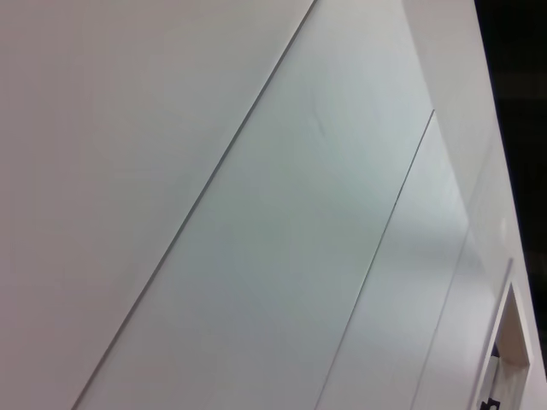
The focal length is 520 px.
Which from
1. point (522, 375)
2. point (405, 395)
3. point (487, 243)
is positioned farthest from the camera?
point (522, 375)

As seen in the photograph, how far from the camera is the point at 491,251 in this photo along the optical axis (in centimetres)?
144.6

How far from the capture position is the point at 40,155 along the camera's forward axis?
1.227 feet

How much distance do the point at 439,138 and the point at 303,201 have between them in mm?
479

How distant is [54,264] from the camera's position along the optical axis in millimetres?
391

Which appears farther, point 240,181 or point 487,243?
point 487,243

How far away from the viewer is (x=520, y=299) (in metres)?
1.910

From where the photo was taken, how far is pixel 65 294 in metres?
0.401

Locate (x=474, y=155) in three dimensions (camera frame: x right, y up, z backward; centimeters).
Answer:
(47.8, 12.1, -121.2)

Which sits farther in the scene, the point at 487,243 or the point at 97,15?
the point at 487,243

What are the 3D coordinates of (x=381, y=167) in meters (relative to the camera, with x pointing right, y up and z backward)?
(0.177, 0.061, -0.809)

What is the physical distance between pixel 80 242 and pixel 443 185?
2.689 ft

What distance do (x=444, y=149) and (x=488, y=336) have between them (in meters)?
0.745

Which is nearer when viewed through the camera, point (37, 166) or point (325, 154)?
point (37, 166)

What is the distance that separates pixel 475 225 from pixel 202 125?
0.989 metres

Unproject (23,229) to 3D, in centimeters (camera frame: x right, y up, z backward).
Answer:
(-17.2, -1.6, -37.1)

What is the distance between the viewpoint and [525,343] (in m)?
2.085

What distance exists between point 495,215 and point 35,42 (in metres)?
1.339

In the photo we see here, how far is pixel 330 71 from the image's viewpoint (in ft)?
2.154

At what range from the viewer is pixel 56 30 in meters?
0.374

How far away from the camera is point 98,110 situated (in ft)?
1.330

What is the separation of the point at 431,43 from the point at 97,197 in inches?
27.95

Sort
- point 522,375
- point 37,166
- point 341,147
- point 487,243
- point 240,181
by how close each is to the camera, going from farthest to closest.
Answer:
1. point 522,375
2. point 487,243
3. point 341,147
4. point 240,181
5. point 37,166
